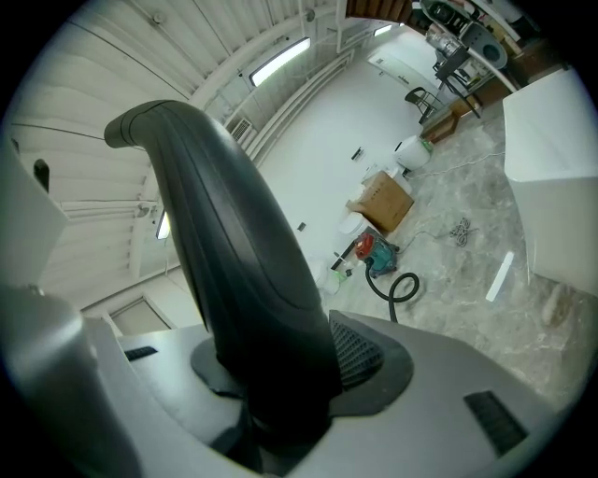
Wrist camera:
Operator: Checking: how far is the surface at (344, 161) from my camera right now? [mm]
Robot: 2396 millimeters
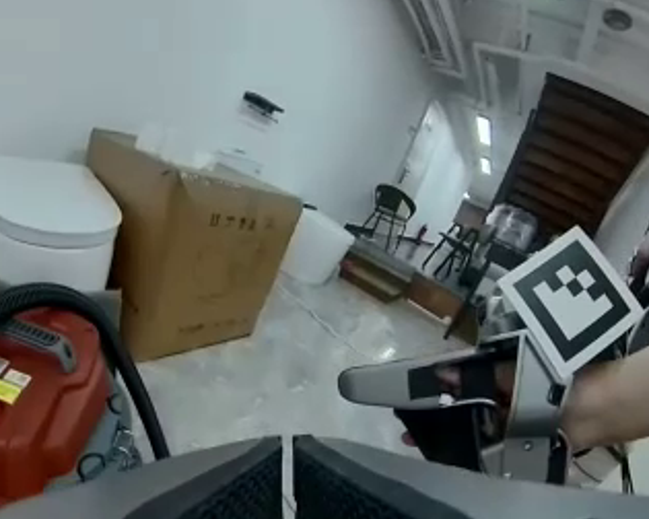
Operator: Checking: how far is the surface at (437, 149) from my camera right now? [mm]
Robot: 4897 millimeters
